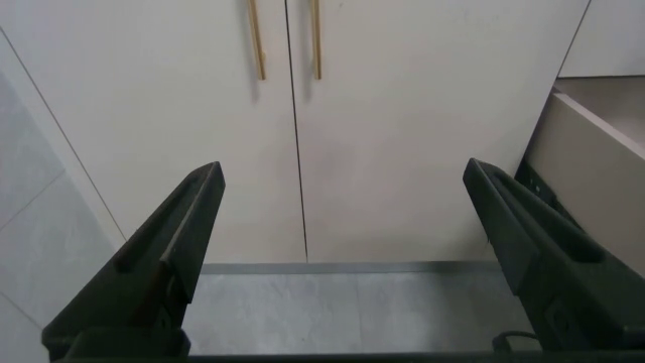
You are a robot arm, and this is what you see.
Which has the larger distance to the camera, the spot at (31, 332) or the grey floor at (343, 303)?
the grey floor at (343, 303)
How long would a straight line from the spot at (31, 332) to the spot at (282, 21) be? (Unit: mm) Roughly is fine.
622 mm
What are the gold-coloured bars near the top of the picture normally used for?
They are handles, normally used for pulling the cabinet doors open and closed.
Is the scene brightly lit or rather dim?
The scene is rather dim, with soft, muted lighting.
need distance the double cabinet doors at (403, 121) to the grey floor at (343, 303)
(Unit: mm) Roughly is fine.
466 mm
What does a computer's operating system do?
It manages the computer's hardware and lets other programs run on it.
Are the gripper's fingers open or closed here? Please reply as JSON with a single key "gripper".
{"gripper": "open"}
